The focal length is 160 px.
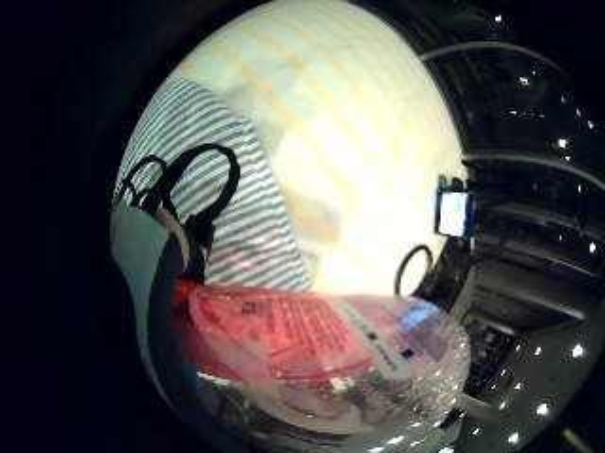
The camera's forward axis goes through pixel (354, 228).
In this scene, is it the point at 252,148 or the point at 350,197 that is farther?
the point at 350,197

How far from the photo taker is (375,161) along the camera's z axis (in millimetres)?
240

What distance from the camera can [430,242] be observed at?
1.258 ft

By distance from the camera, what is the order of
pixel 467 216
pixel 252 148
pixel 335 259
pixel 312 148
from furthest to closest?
pixel 467 216, pixel 335 259, pixel 312 148, pixel 252 148

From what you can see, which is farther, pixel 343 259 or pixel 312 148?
pixel 343 259

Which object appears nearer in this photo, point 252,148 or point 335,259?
point 252,148

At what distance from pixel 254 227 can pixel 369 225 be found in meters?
0.17

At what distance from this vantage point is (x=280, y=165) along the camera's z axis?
16.5cm

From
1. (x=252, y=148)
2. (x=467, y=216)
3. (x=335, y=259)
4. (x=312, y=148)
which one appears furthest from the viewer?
(x=467, y=216)

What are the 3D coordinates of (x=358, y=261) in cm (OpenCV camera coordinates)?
(0.6, 5.6, 25.7)

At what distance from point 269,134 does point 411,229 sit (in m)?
0.31

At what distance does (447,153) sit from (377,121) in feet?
0.96

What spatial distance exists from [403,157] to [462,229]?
0.22 meters

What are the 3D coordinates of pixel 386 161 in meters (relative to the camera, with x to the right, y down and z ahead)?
(0.056, -0.118, 0.253)

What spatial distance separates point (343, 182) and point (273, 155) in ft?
0.34

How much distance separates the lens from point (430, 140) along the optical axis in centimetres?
32.2

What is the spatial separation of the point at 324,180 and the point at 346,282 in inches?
6.55

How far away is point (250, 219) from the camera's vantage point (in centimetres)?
15.1

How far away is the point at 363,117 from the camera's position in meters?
0.21

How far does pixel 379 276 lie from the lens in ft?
0.96

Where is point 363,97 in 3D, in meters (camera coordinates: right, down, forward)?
(0.016, -0.228, 0.204)

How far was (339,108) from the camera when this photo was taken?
18.8cm

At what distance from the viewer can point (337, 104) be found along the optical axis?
184 millimetres
